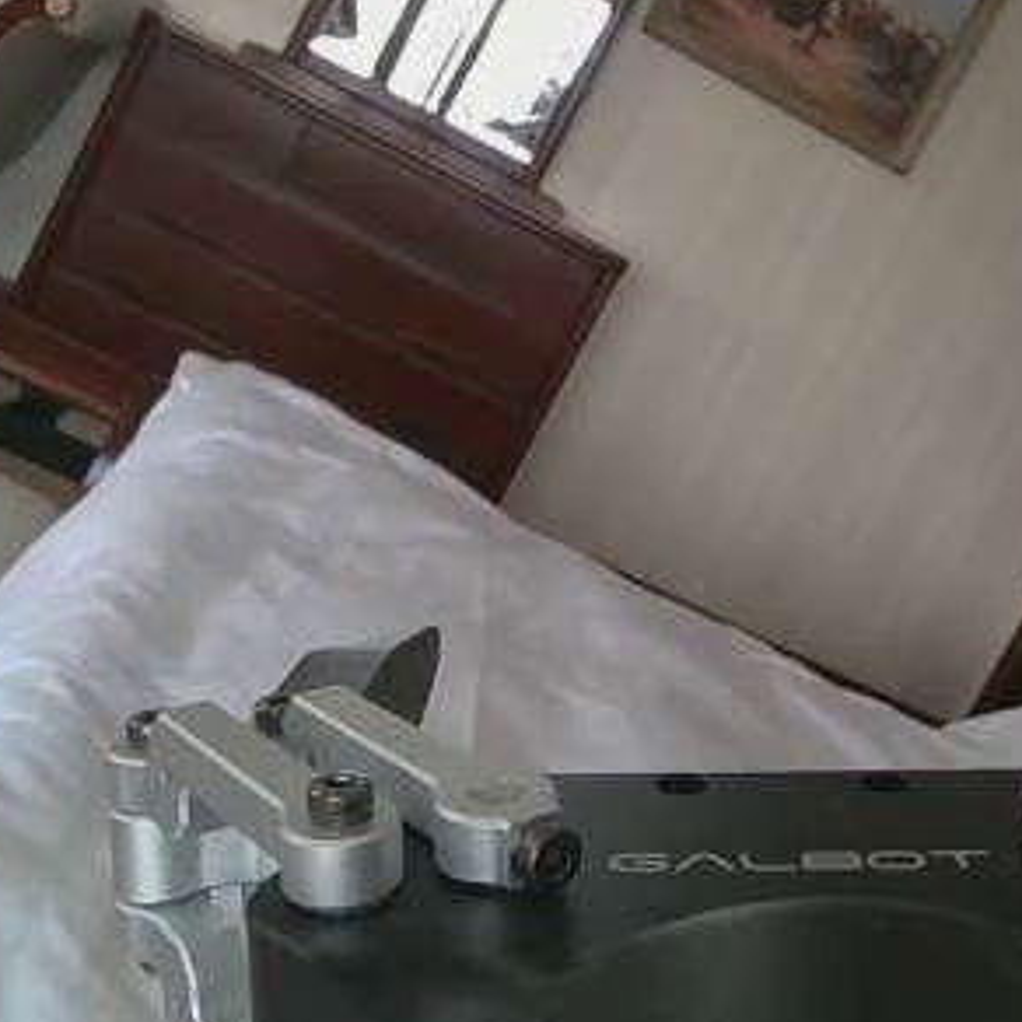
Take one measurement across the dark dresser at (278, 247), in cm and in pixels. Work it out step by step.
True size: about 111.4 cm
Opposite edges: (85, 151), (557, 387)
Apparent size = sqrt((557 - 85)^2 + (387 - 151)^2) = 528 px
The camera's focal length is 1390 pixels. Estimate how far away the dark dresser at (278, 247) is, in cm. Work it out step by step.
Depth = focal length * true size / apparent size = 1390 * 111.4 / 528 = 293.3 cm
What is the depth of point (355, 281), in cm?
300.4
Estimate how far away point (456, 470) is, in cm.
311.4
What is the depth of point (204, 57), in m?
2.87
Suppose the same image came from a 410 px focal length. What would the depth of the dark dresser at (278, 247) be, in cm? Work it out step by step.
Depth = focal length * true size / apparent size = 410 * 111.4 / 528 = 86.5 cm
